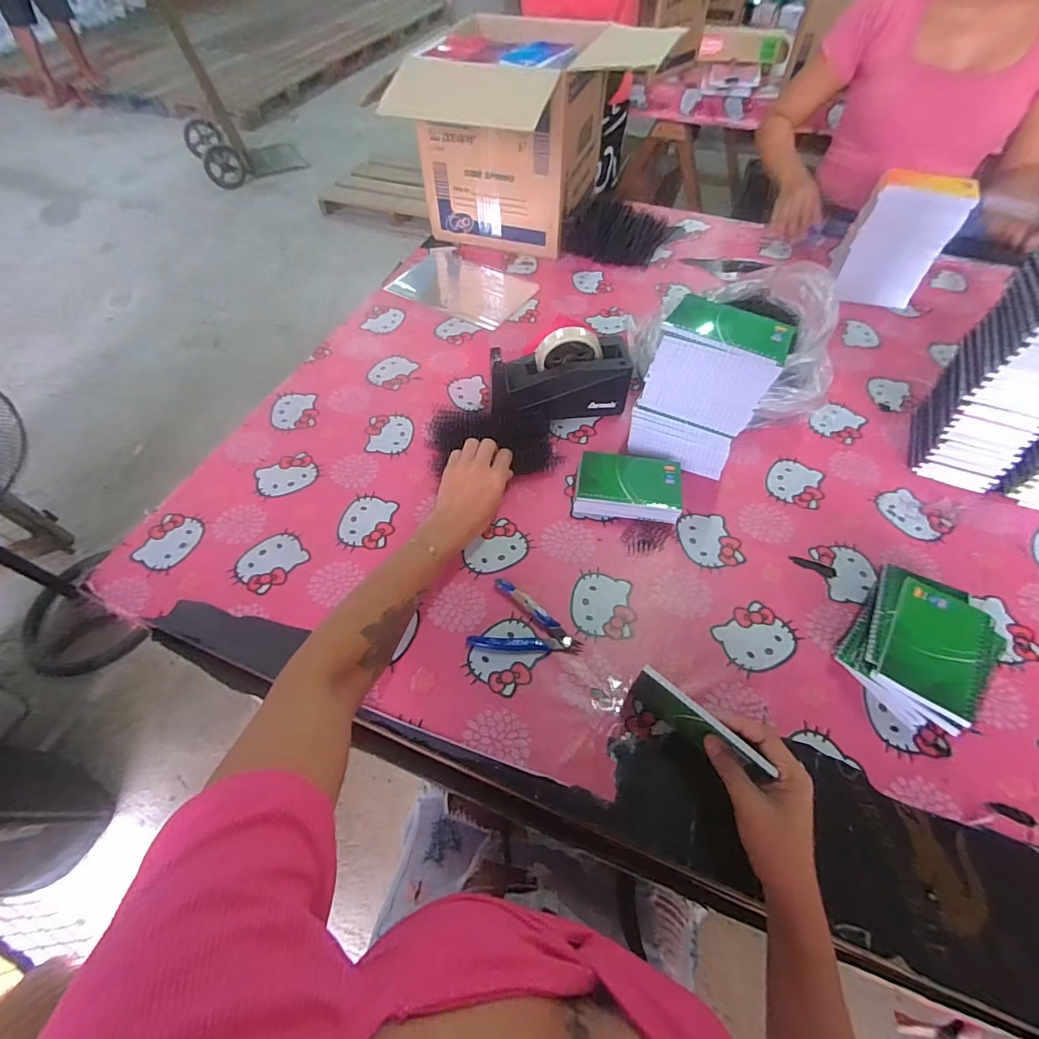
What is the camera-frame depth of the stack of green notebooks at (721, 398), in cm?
62.7
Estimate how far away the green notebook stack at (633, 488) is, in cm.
63.7
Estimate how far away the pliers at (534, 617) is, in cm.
53.7
